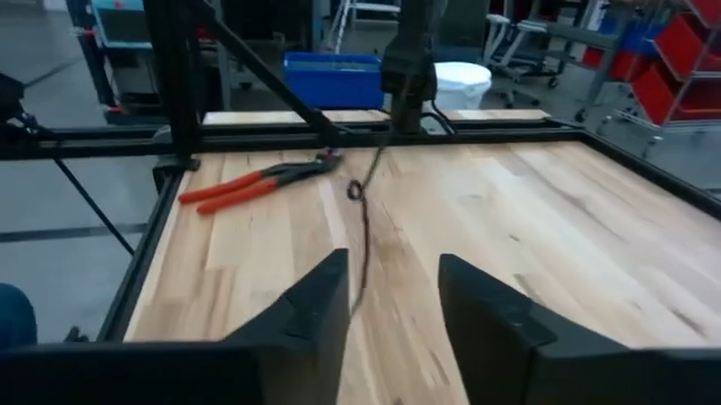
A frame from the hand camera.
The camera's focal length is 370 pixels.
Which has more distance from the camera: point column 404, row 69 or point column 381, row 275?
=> Point column 404, row 69, it's more distant.
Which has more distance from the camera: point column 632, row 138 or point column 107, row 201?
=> Point column 632, row 138, it's more distant.
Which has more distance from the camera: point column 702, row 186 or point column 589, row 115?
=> Point column 589, row 115, it's more distant.
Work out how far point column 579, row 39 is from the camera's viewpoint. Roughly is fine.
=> The camera is 3.2 metres from point column 579, row 39.
